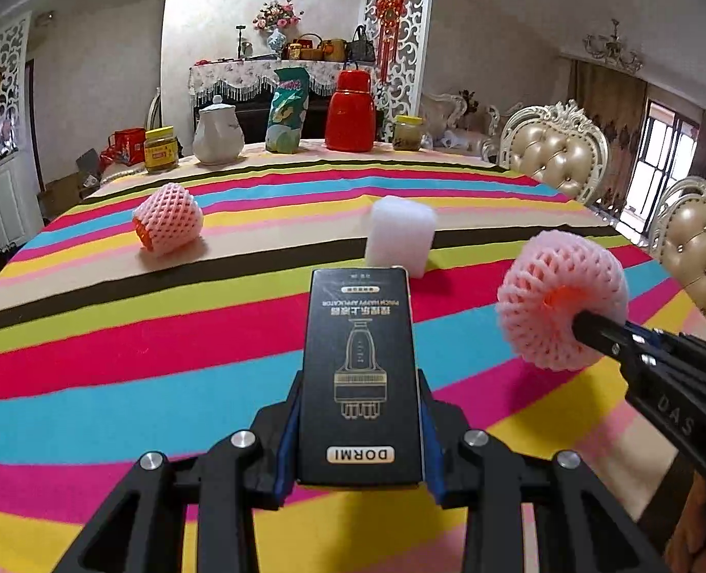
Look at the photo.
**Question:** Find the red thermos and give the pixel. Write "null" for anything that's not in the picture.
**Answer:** (x=352, y=111)

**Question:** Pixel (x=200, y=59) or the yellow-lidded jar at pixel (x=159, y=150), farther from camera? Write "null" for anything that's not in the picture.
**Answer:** Pixel (x=200, y=59).

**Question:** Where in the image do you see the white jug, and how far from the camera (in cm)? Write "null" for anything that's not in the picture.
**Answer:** (x=219, y=131), 60cm

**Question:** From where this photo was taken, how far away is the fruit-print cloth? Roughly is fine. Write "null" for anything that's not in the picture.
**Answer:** null

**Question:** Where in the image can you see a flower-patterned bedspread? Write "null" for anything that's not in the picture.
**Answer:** null

